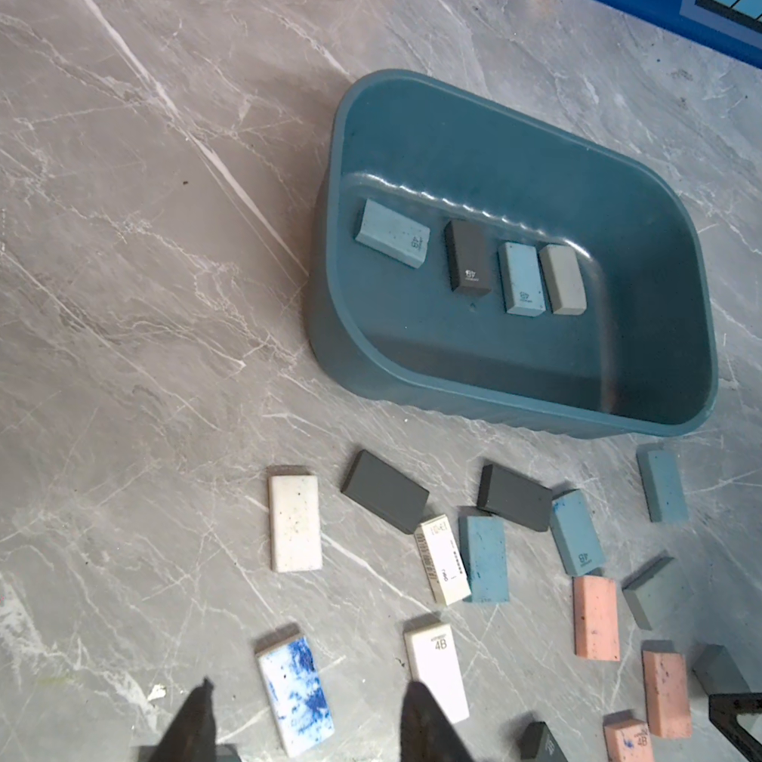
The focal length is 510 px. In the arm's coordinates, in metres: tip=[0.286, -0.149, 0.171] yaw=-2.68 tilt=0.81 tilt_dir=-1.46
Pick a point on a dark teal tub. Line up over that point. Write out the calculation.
Dark teal tub: pixel (612, 370)
Spot straight below the gripper: (199, 631)
Error right in the picture ≈ 0.269 m
Error up in the picture ≈ 0.151 m
Picture right, in the arm's axes = (cos(yaw), sin(yaw)) = (cos(-2.68), sin(-2.68)) = (-0.895, -0.445)
Picture up, in the arm's axes = (-sin(yaw), cos(yaw)) = (0.445, -0.895)
Move = error right × picture right + error up × picture up = 0.269 × (-0.895, -0.445) + 0.151 × (0.445, -0.895) = (-0.174, -0.255) m
New position = tip + move = (0.286, -0.149) + (-0.174, -0.255) = (0.112, -0.404) m
Length of the move = √((-0.174)² + (-0.255)²) = 0.309 m
Lined up before moving (within 0.02 m)? 0.309 ≥ 0.02, so no
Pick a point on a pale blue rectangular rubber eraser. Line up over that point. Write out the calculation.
Pale blue rectangular rubber eraser: pixel (517, 257)
Spot straight below the gripper: (199, 631)
Error right in the picture ≈ 0.192 m
Error up in the picture ≈ 0.214 m
Picture right, in the arm's axes = (cos(yaw), sin(yaw)) = (cos(-2.68), sin(-2.68)) = (-0.895, -0.445)
Picture up, in the arm's axes = (-sin(yaw), cos(yaw)) = (0.445, -0.895)
Move = error right × picture right + error up × picture up = 0.192 × (-0.895, -0.445) + 0.214 × (0.445, -0.895) = (-0.077, -0.277) m
New position = tip + move = (0.286, -0.149) + (-0.077, -0.277) = (0.209, -0.426) m
Length of the move = √((-0.077)² + (-0.277)²) = 0.288 m
Lined up before moving (within 0.02 m)? 0.288 ≥ 0.02, so no
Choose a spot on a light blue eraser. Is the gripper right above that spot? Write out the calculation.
Light blue eraser: pixel (668, 509)
Spot straight below the gripper: (199, 631)
Error right in the picture ≈ 0.302 m
Error up in the picture ≈ 0.063 m
Picture right, in the arm's axes = (cos(yaw), sin(yaw)) = (cos(-2.68), sin(-2.68)) = (-0.895, -0.445)
Picture up, in the arm's axes = (-sin(yaw), cos(yaw)) = (0.445, -0.895)
Move = error right × picture right + error up × picture up = 0.302 × (-0.895, -0.445) + 0.063 × (0.445, -0.895) = (-0.242, -0.191) m
New position = tip + move = (0.286, -0.149) + (-0.242, -0.191) = (0.044, -0.340) m
Length of the move = √((-0.242)² + (-0.191)²) = 0.308 m
Lined up (within 0.02 m)? 0.308 ≥ 0.02, so no
